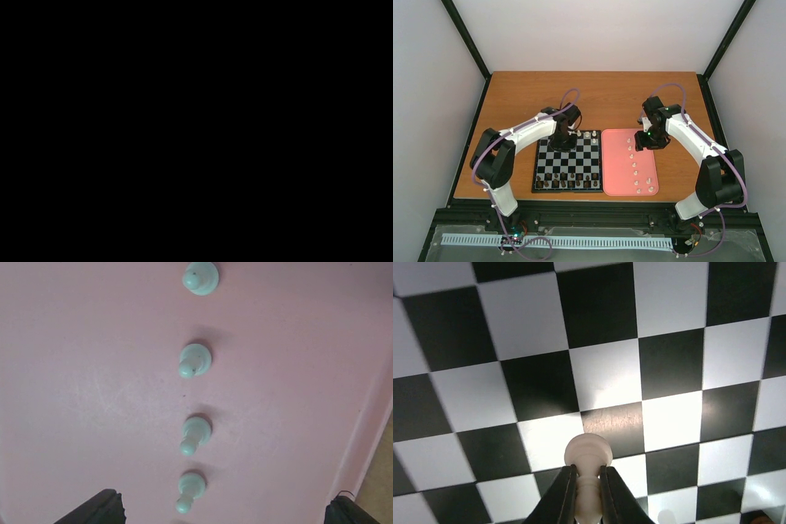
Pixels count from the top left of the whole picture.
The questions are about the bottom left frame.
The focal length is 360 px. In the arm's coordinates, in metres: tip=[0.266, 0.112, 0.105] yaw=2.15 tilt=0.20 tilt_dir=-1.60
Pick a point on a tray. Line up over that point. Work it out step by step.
Tray: at (68, 333)
Going straight down, the gripper lands at: (258, 394)
Error right in the image: about -0.101 m
Error up in the image: about 0.029 m
Image right, in the arm's axes = (cos(yaw), sin(yaw)) = (cos(2.15), sin(2.15)) = (-0.547, 0.837)
Image up, in the arm's axes = (-sin(yaw), cos(yaw)) = (-0.837, -0.547)
Move = error right * image right + error up * image up = -0.101 * (-0.547, 0.837) + 0.029 * (-0.837, -0.547) = (0.031, -0.100) m
Target = tip + move = (0.266, 0.112) + (0.031, -0.100) = (0.297, 0.012) m
Distance to move = sqrt(0.031^2 + (-0.100)^2) = 0.105 m
Lined up before the move (within 0.02 m)? 0.105 >= 0.02, so no
